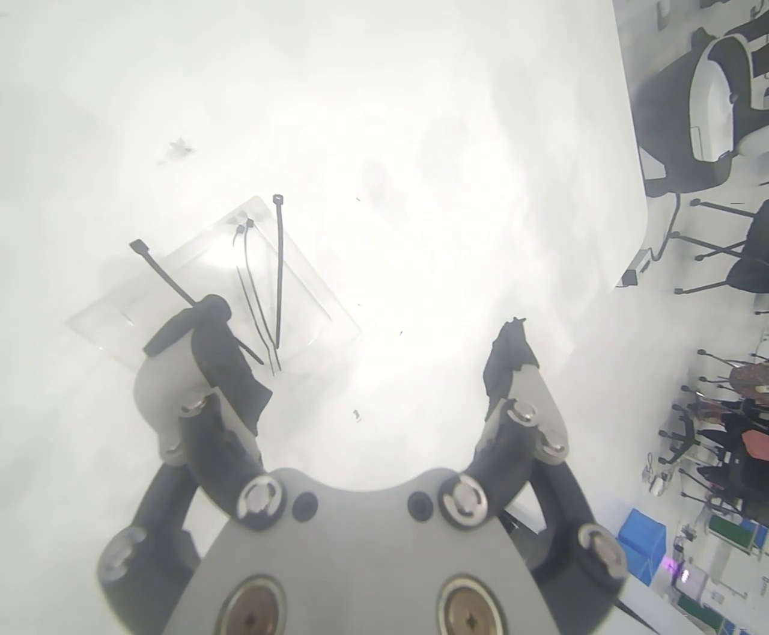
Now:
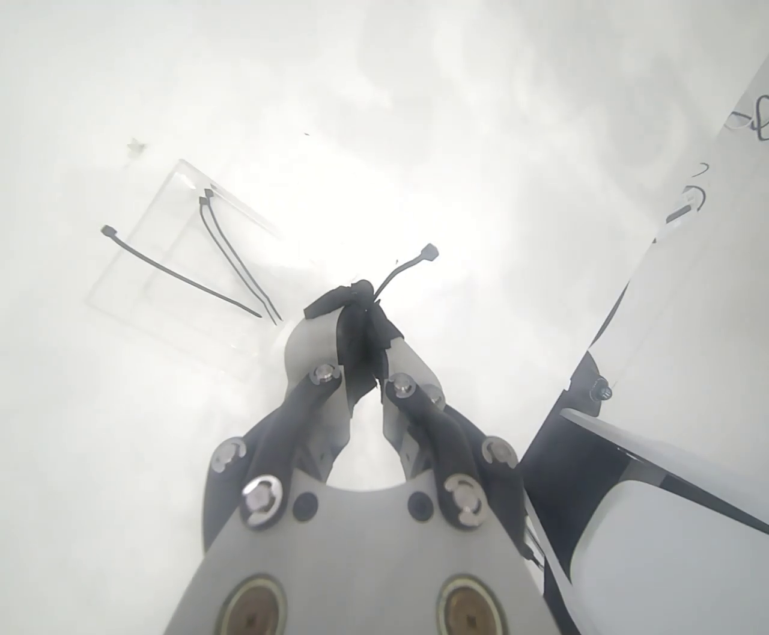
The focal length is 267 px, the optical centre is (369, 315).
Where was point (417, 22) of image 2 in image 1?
[463, 147]
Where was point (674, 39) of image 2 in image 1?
[599, 223]
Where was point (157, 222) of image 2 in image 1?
[175, 234]
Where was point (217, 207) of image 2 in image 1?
[252, 238]
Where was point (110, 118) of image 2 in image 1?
[161, 108]
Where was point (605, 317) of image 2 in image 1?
hidden
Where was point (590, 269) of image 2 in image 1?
hidden
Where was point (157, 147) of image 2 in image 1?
[206, 158]
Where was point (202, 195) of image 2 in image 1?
[242, 223]
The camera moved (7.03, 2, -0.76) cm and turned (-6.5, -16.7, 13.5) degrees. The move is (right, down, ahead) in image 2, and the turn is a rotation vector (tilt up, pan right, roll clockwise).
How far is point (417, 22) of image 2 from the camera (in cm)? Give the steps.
Same point in image 1: (463, 147)
Lens distortion: small
Without the rotation = (463, 147) rotated by (6.5, 16.7, -13.5) degrees = (517, 38)
Shift in x = 517 − 417 = 100 px
Pixels from centre = 517 − 369 = 148 px
Depth = (focal length × move right − pixels from centre × move ahead) / shift = (267 × 7.03 − 148 × (-0.76)) / 100 = (1877.01 − (-112.48)) / 100 = 1989.49 / 100 = 19.9 cm
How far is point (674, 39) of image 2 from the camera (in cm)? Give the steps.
Same point in image 1: (599, 223)
Lens distortion: small
Without the rotation = (599, 223) rotated by (6.5, 16.7, -13.5) degrees = (763, 51)
Shift in x = 763 − 674 = 89 px
Pixels from centre = 763 − 369 = 394 px
Depth = (focal length × move right − pixels from centre × move ahead) / shift = (267 × 7.03 − 394 × (-0.76)) / 89 = (1877.01 − (-299.44)) / 89 = 2176.45 / 89 = 24.5 cm
